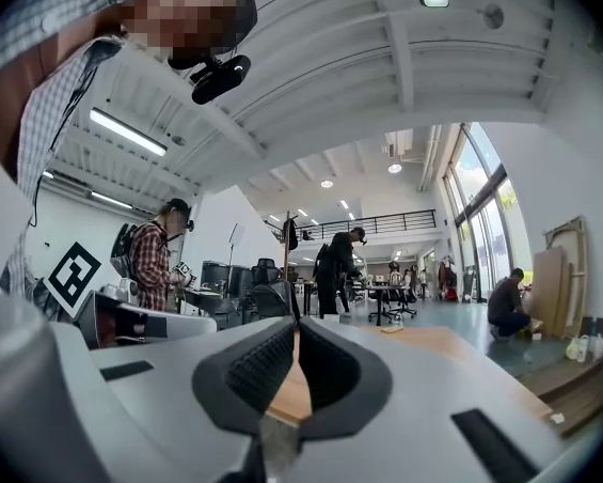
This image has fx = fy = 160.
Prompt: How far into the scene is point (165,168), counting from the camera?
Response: Approximately 7.8 ft

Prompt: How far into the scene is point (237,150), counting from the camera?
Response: Approximately 6.9 ft

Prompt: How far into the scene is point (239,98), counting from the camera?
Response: Approximately 4.5 ft

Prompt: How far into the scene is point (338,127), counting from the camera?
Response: Approximately 5.3 ft

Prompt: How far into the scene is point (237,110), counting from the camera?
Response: Approximately 4.9 ft

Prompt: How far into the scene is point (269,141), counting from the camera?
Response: Approximately 6.6 ft

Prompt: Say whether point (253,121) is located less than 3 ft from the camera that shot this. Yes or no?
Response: No

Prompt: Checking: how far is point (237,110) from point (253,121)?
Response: Approximately 0.8 ft

